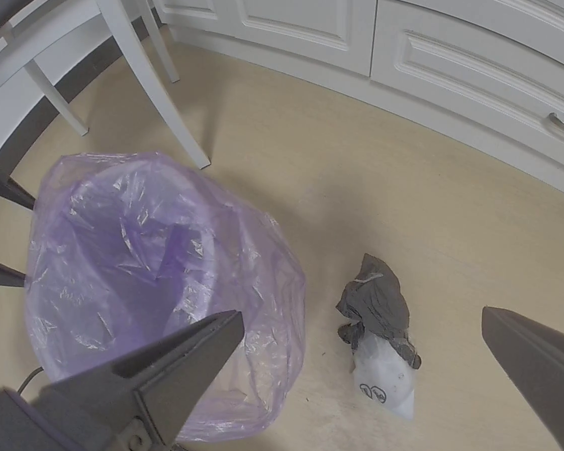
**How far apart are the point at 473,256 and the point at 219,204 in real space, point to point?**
407 millimeters

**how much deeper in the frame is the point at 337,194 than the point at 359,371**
149 millimeters

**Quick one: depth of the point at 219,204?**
231 millimeters

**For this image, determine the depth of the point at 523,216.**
360 millimeters

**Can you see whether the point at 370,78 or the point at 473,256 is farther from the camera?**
the point at 370,78

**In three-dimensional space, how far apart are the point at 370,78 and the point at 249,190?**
342 millimeters

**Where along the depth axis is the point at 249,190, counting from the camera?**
511 millimeters

